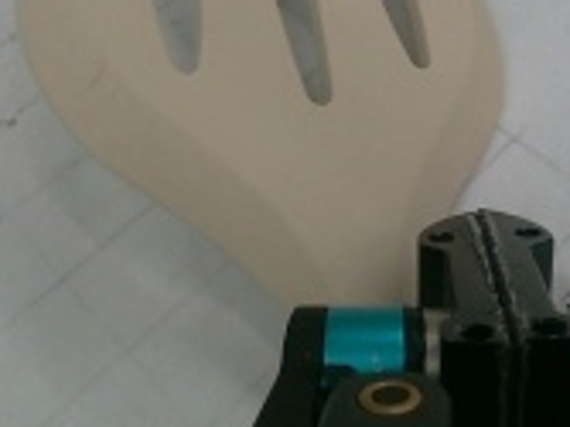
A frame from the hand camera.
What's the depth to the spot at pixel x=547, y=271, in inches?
I'd say 3.4 in.
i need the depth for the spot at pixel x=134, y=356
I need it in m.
The camera is 0.121 m from the spot at pixel x=134, y=356.
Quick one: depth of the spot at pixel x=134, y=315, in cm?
The spot at pixel x=134, y=315 sits about 12.5 cm away.
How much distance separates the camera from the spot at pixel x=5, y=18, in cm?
Maybe 17.1 cm.
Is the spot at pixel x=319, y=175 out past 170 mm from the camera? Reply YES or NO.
NO
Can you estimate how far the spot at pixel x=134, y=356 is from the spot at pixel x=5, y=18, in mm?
89 mm
